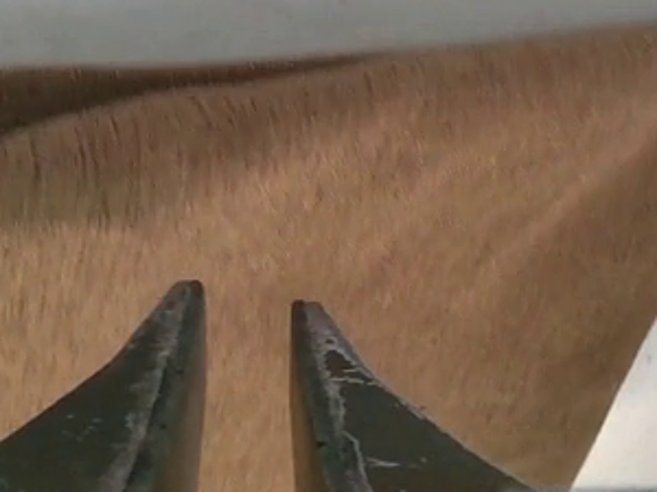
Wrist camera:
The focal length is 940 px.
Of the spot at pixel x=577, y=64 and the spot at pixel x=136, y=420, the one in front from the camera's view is the spot at pixel x=136, y=420.
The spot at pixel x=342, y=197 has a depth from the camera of 20.6 cm.
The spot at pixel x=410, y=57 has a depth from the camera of 20.2 cm.
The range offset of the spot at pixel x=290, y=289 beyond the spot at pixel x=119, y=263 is 3.8 cm.
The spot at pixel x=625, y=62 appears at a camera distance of 23.3 cm.
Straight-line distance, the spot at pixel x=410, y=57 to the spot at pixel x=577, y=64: 4.8 cm.
